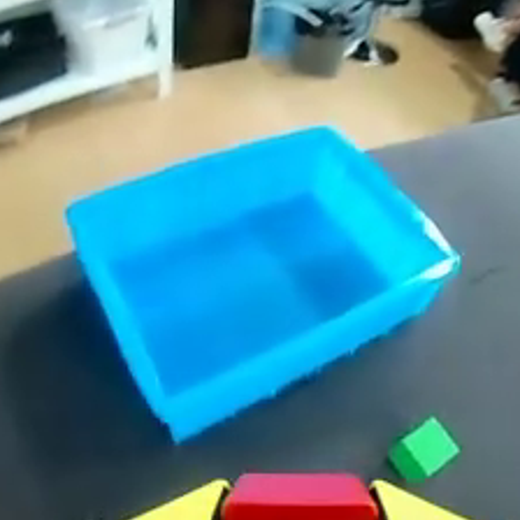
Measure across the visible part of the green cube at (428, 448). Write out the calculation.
Physical size ≈ 4.2 cm
Edges: (395, 470), (450, 434)
Size in pixels = sqrt((450 - 395)^2 + (470 - 434)^2) = 66 px
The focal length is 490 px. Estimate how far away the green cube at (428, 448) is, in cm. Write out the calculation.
Distance from the camera = focal length * physical size / size in pixels = 490 * 4.2 / 66 = 31.2 cm
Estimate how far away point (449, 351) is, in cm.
36.9
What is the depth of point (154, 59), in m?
1.605
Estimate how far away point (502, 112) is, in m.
2.094
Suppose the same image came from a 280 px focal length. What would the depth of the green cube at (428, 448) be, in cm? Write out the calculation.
Distance from the camera = focal length * physical size / size in pixels = 280 * 4.2 / 66 = 17.8 cm
